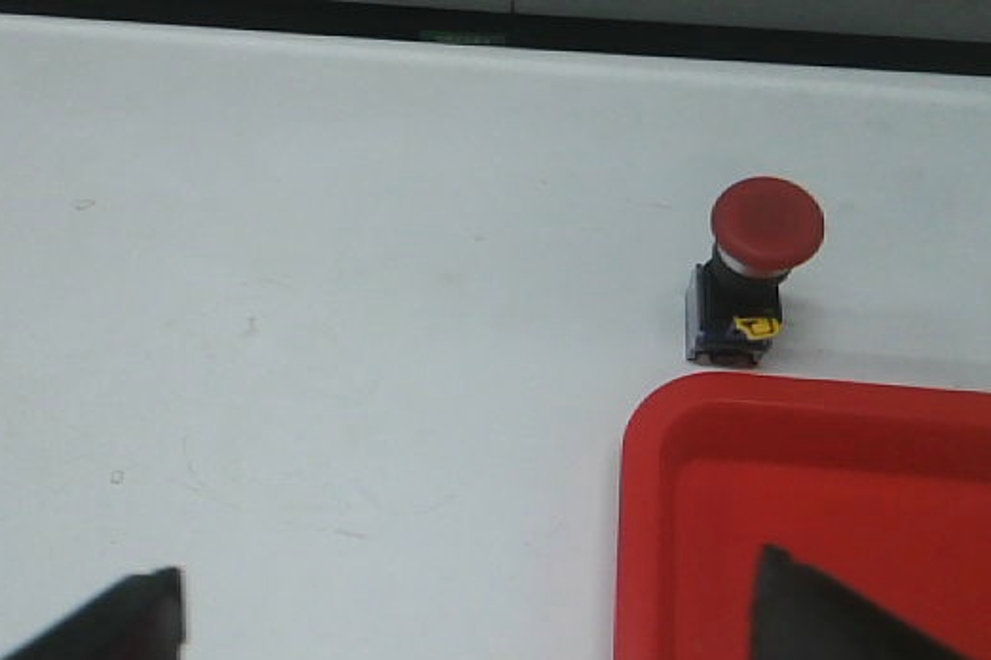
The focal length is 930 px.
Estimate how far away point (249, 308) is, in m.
0.41
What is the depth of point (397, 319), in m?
0.40
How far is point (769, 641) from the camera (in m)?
0.11
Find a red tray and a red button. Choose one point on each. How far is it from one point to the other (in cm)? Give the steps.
Red tray: pixel (921, 494), depth ≈ 35.9 cm
Red button: pixel (766, 219), depth ≈ 32.9 cm
Gap in the image plane ≈ 12.1 cm
Depth gap = 35.9 − 32.9 = 3.0 cm
Distance = √(gap in the image plane² + depth gap²) = √(12.1² + 3.0²) = 12.5 cm
